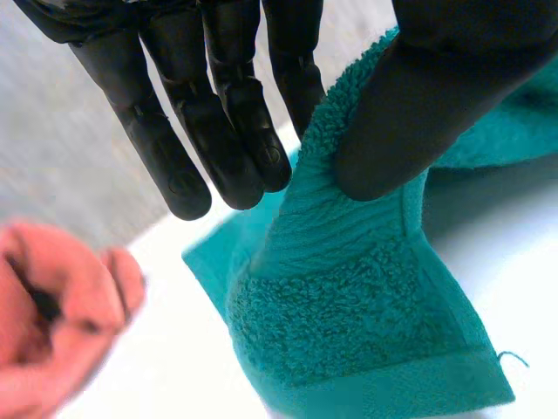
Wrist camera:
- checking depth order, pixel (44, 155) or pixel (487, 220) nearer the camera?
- Pixel (487, 220)
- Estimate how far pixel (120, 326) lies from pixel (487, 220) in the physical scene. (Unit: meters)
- 0.343 m
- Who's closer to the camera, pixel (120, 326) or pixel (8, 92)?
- Pixel (120, 326)
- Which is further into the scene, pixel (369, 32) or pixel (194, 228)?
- Pixel (369, 32)
